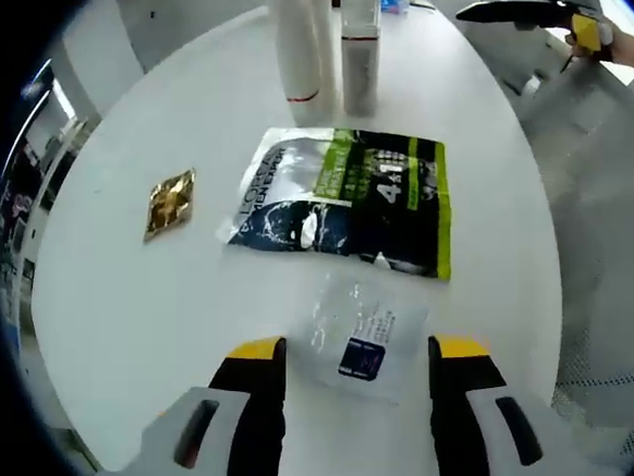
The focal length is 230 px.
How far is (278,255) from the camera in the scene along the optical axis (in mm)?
147

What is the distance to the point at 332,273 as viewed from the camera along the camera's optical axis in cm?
13.6

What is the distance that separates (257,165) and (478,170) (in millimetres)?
186

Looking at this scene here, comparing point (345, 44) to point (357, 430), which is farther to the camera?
point (345, 44)

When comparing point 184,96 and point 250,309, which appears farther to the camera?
point 184,96

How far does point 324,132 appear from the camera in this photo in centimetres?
18.4

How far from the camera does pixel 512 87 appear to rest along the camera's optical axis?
0.762 meters

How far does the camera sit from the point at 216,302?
140 mm

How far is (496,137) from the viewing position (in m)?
0.166

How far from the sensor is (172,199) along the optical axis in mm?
183

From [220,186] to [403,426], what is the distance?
0.216 meters

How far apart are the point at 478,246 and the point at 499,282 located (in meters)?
0.029

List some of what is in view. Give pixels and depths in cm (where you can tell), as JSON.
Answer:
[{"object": "tall white tube", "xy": [296, 50], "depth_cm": 12.2}, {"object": "dark pouch", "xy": [343, 203], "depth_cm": 14.9}, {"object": "white table", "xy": [121, 300]}, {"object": "slimmer white bottle", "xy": [361, 53], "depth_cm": 12.8}, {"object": "gold foil packet", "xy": [170, 203], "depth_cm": 18.2}, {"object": "small clear sachet", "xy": [361, 332]}]

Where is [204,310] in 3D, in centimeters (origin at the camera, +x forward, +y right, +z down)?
(13.9, -7.8, 4.8)

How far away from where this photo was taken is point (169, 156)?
21.8 centimetres

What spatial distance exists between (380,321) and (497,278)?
0.281 feet

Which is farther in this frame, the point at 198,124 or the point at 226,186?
the point at 198,124

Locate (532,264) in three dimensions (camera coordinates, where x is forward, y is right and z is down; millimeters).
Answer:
(114, 157, 19)
